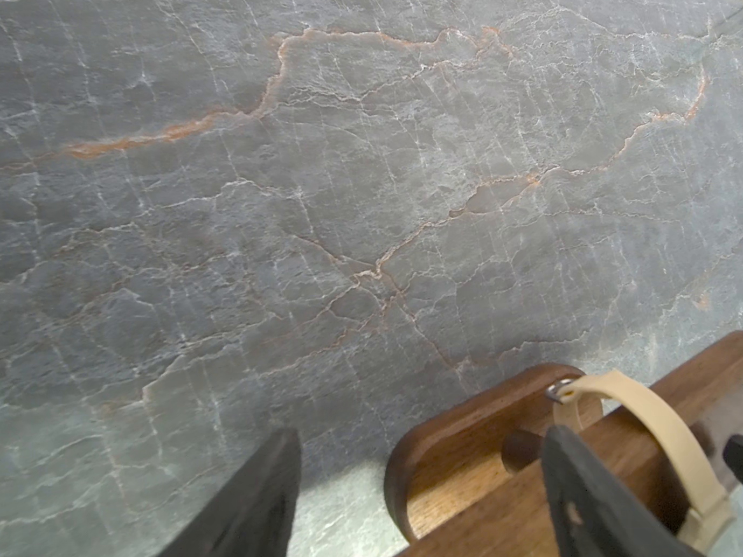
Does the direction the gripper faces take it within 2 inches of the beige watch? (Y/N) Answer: N
